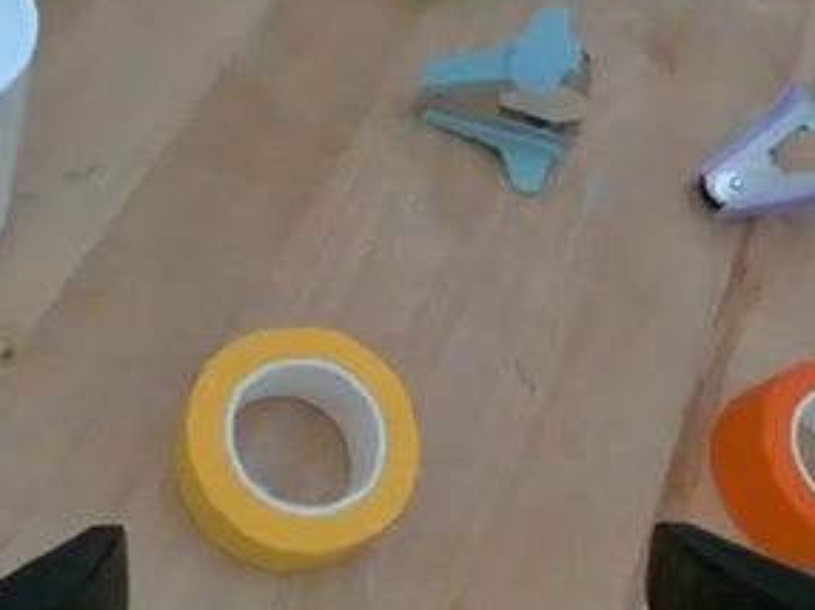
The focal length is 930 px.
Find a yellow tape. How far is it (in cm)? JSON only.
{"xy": [306, 366], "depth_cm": 24.4}
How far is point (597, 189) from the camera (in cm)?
32.3
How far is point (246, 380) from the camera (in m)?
0.237
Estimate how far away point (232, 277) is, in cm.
27.4
